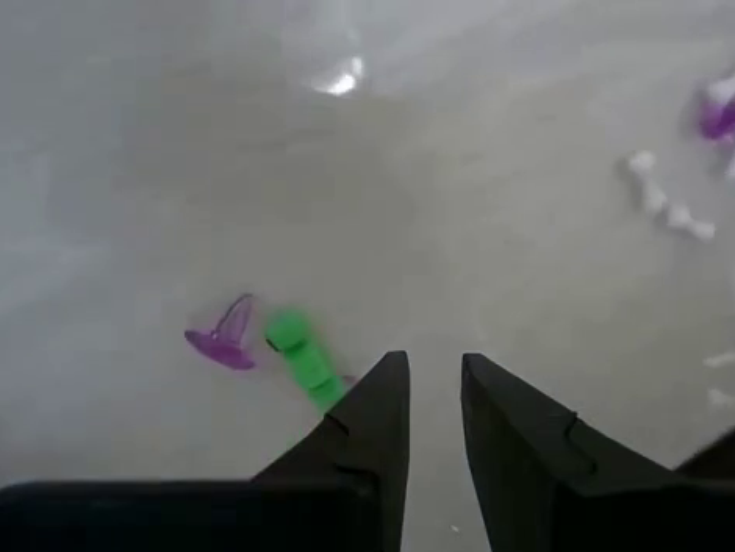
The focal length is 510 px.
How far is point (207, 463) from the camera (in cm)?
18.3
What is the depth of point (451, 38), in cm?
14.6
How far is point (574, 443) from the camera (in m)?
0.067
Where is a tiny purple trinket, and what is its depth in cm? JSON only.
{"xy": [221, 344], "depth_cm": 16.5}
